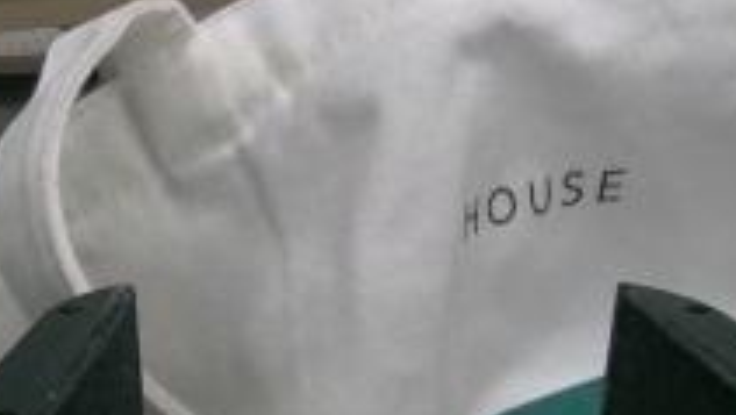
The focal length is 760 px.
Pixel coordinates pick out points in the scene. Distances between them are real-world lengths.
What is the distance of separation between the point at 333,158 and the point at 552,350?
0.086 metres

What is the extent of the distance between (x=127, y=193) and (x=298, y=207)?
0.140 ft

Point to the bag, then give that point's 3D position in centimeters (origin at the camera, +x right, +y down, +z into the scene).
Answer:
[395,190], at (0.6, -0.4, 19.3)

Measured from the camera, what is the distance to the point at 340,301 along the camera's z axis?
18.7 cm

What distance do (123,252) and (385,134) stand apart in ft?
0.235

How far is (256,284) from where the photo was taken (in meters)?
0.186

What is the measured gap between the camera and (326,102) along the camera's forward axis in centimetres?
19.1

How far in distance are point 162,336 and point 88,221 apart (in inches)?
1.34

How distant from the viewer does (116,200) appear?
0.185 meters

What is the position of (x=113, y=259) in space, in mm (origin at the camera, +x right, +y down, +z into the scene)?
(-64, 13, 184)

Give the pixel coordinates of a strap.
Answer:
(47, 130)

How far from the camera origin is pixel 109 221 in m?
0.185

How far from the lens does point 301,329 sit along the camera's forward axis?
185 mm

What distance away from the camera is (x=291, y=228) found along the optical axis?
0.188 m

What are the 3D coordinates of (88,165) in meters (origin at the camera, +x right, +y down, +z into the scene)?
(-0.069, -0.010, 0.184)

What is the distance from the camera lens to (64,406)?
0.233 ft
